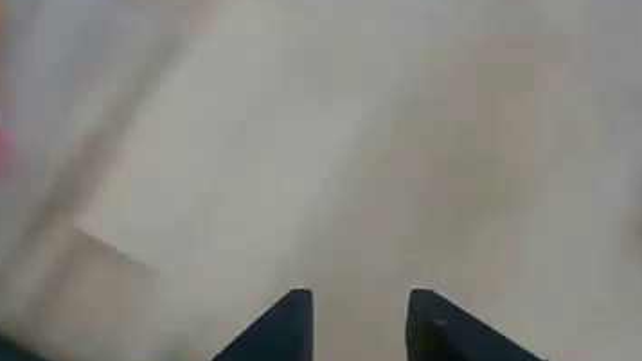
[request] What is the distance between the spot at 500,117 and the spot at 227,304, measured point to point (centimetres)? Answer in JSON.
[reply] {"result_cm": 16.7}
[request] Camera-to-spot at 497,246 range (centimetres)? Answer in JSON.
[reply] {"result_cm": 29.3}
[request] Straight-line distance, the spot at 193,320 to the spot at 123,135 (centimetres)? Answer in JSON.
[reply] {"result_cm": 9.5}
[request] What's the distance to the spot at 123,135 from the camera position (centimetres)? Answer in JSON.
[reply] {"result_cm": 28.0}
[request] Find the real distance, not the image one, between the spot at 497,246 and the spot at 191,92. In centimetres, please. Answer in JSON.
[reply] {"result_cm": 17.0}
